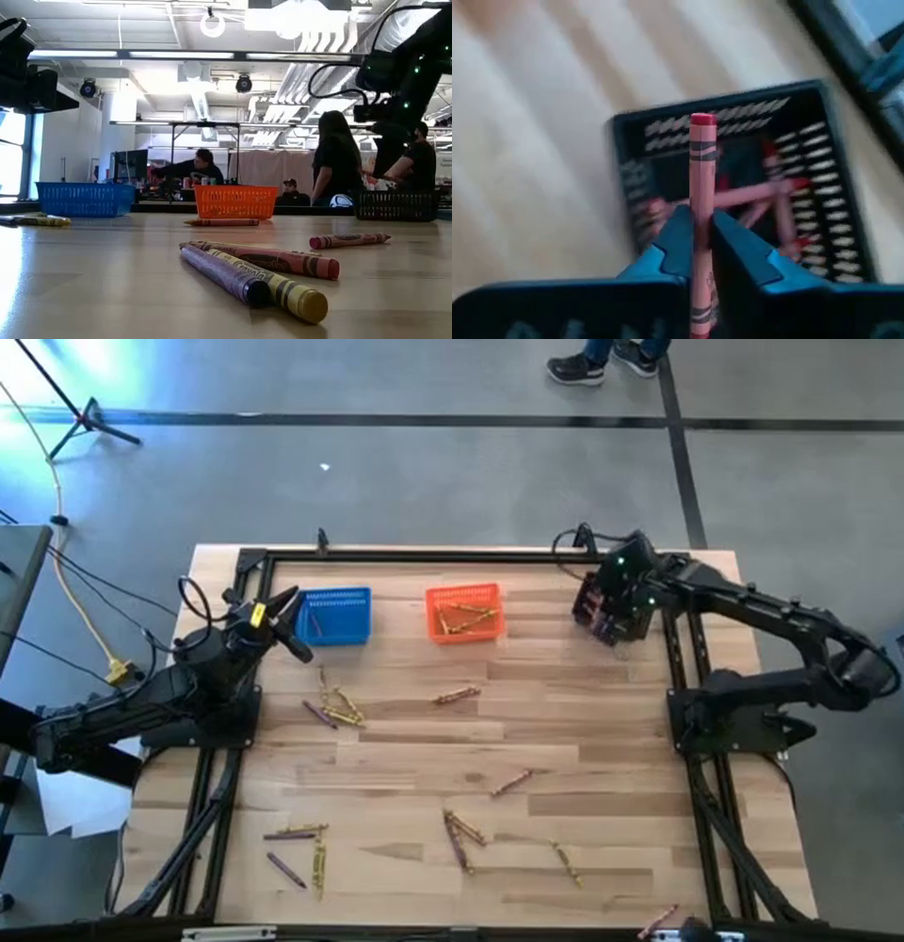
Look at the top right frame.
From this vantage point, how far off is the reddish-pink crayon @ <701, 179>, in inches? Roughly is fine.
roughly 4 inches
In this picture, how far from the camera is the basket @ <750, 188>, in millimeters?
roughly 176 millimeters
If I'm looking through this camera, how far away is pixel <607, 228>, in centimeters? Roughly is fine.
roughly 18 centimeters
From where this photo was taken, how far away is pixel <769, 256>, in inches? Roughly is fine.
roughly 3 inches
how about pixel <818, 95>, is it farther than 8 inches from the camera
no
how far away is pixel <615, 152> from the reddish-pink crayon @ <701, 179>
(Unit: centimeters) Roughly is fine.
roughly 5 centimeters
